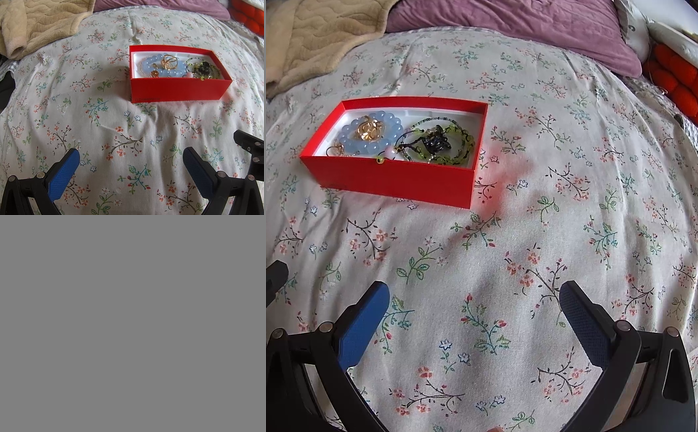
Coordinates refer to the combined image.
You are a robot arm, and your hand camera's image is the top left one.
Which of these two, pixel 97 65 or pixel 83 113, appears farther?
pixel 97 65

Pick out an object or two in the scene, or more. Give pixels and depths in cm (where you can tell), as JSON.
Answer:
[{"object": "dark pendant", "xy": [204, 69], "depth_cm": 18.1}, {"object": "red box", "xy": [178, 92], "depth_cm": 18.0}, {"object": "beige blanket", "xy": [41, 24]}, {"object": "pale blue bead bracelet", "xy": [149, 66]}]

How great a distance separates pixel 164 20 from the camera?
0.310 meters

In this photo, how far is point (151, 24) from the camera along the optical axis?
30.8 cm

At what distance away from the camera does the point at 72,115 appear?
7.76 inches

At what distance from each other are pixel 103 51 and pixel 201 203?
1.195ft

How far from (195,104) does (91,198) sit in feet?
0.736

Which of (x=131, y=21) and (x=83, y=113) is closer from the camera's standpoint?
(x=83, y=113)

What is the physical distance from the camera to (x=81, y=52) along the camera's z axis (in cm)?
28.5

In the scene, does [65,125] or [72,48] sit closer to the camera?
[65,125]

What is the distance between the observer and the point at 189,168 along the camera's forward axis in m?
0.088

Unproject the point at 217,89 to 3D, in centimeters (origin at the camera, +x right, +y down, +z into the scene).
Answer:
(14.9, -3.8, 17.2)

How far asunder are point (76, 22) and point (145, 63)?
1.157 feet

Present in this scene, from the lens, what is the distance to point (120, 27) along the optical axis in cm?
30.8

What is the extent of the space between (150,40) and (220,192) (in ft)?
1.151

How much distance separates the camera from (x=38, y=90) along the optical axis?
0.262m

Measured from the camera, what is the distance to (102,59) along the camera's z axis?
260 mm

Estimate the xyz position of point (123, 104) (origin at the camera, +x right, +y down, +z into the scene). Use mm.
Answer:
(-15, -11, 199)
